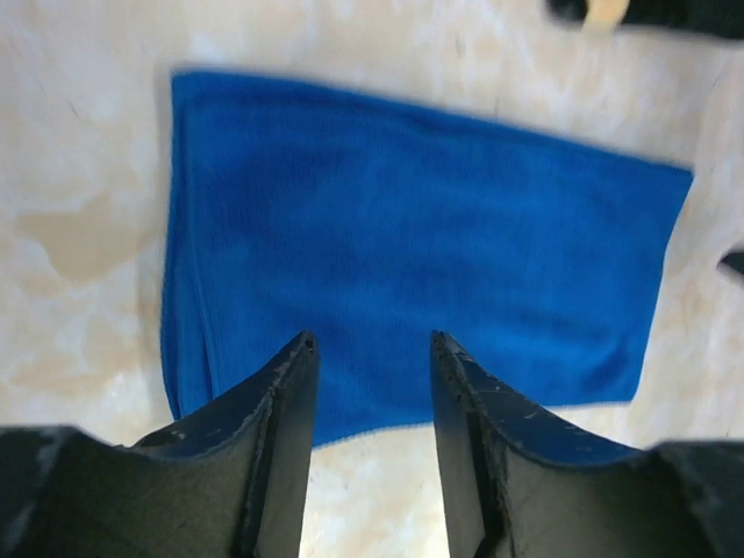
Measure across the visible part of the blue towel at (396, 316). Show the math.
Actual span ≈ 15.4 cm
Edge pixels: (376, 428), (435, 111)
Span in pixels = sqrt((435 - 376)^2 + (428 - 111)^2) = 322 px
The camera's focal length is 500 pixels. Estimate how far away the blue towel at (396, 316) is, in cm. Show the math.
Depth = focal length * actual span / span in pixels = 500 * 15.4 / 322 = 23.9 cm
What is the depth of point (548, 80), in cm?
25.7
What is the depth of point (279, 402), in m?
0.09
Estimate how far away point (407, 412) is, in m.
0.25
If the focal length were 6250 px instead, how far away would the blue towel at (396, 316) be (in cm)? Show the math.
Depth = focal length * actual span / span in pixels = 6250 * 15.4 / 322 = 298.9 cm
